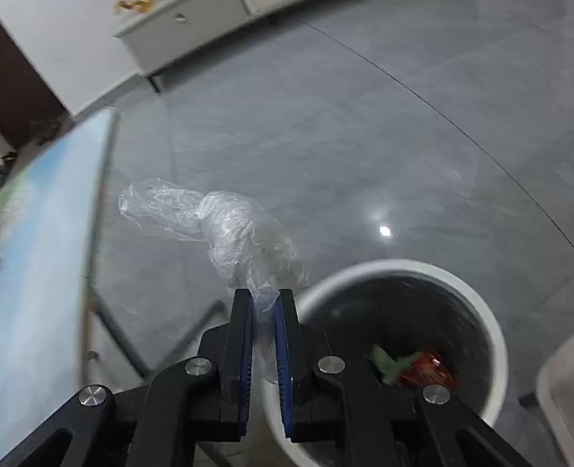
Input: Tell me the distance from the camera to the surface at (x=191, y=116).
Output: 130.8 cm.
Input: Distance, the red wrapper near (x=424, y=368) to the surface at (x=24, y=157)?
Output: 292.4 cm.
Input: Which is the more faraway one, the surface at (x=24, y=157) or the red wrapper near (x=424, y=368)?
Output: The surface at (x=24, y=157).
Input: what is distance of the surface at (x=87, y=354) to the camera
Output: 19.2 cm.
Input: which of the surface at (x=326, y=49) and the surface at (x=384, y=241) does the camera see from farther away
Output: The surface at (x=326, y=49).
